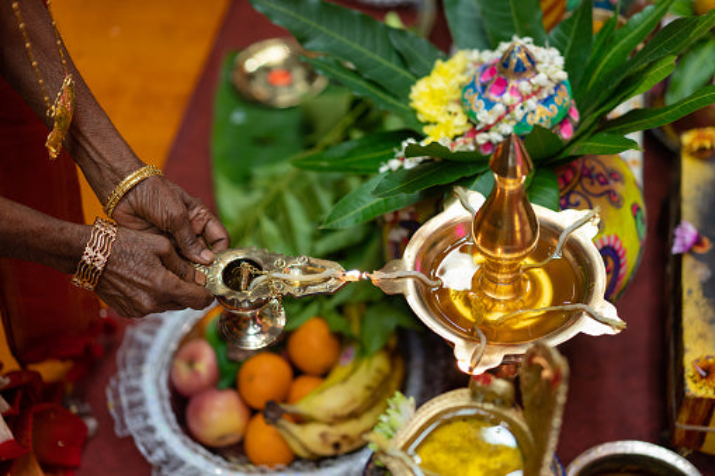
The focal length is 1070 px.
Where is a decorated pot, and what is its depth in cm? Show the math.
Location: (613, 212)
Edges: (589, 156), (630, 278)
Size in the image = √((630 − 589)² + (278 − 156)²) = 129 px
True size ≈ 12.8 cm
Distance = focal length × true size ÷ size in the image = 1070 × 12.8 ÷ 129 = 106.2 cm
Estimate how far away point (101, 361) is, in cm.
126.9
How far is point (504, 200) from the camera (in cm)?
81.8
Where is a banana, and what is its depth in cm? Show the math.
Location: (339, 430)
Edges: (290, 445), (401, 385)
Size in the image = √((401 − 290)² + (445 − 385)²) = 126 px
True size ≈ 12.9 cm
Distance = focal length × true size ÷ size in the image = 1070 × 12.9 ÷ 126 = 109.5 cm
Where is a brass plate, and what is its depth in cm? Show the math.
Location: (276, 73)
Edges: (235, 65), (326, 83)
Size in the image = √((326 − 235)² + (83 − 65)²) = 93 px
True size ≈ 13.4 cm
Distance = focal length × true size ÷ size in the image = 1070 × 13.4 ÷ 93 = 154.2 cm
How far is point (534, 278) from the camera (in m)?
0.91
